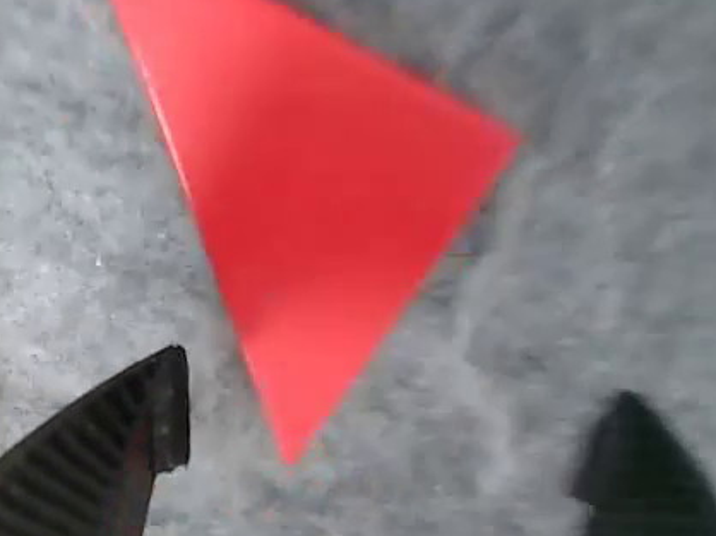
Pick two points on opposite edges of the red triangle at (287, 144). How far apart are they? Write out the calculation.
True size ≈ 4.1 cm
Edges: (182, 184), (437, 89)
Apparent size = √((437 - 182)² + (184 - 89)²) = 272 px
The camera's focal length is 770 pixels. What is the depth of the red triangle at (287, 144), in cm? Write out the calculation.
Distance = focal length · true size / apparent size = 770 · 4.1 / 272 = 11.6 cm
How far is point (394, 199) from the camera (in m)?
0.118
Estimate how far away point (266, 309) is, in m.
0.128
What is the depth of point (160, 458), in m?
0.113
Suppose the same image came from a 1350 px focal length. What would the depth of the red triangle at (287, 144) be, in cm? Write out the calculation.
Distance = focal length · true size / apparent size = 1350 · 4.1 / 272 = 20.3 cm
